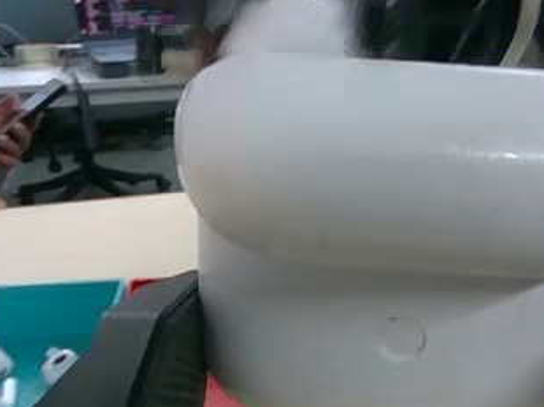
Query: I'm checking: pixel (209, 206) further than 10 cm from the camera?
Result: Nope
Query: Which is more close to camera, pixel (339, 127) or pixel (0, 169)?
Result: Pixel (339, 127) is closer to the camera.
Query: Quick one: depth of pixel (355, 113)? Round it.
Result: About 7 cm from the camera.
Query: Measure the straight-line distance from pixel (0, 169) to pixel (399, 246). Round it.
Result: 103 cm
